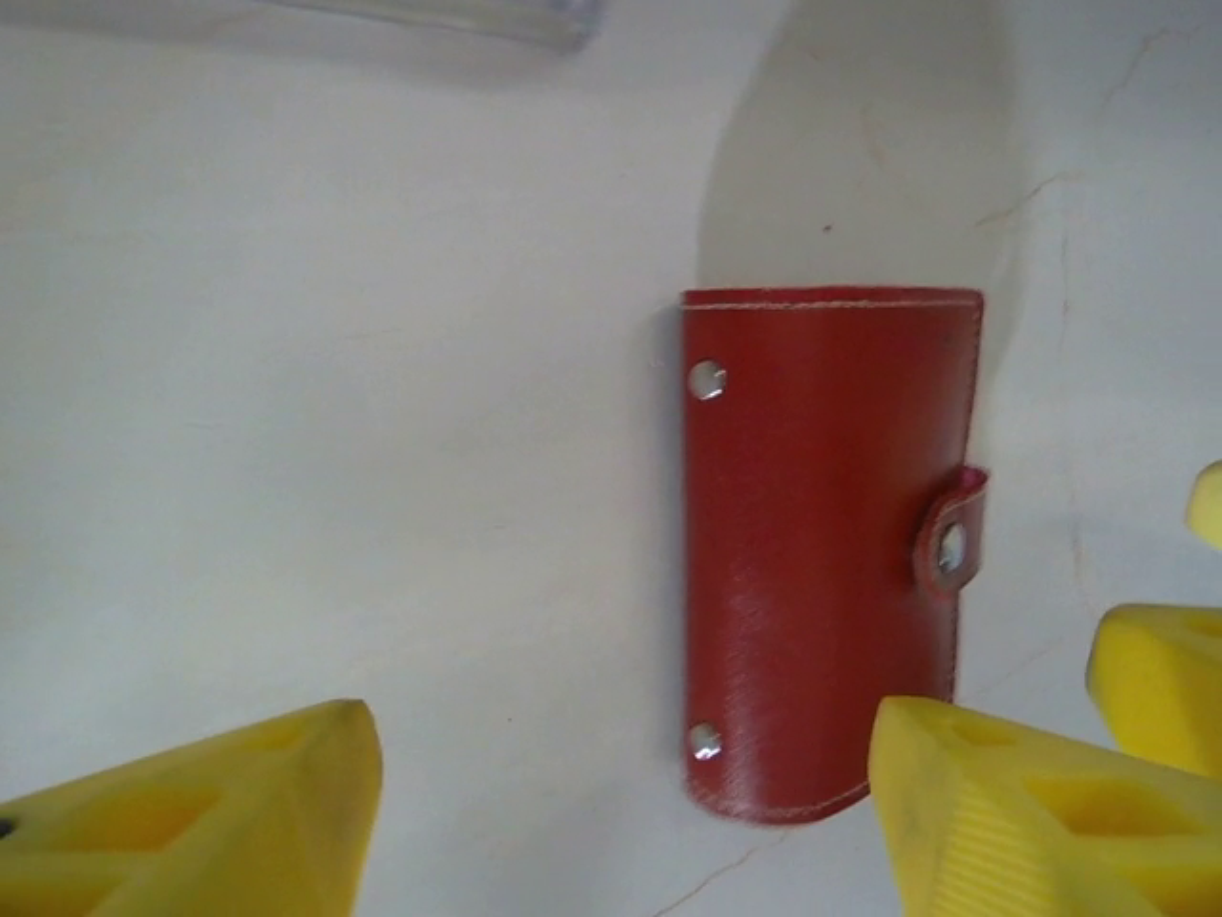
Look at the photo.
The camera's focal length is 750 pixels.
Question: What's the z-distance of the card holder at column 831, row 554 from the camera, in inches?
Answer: 6in

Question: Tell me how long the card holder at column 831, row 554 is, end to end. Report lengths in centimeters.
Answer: 10cm

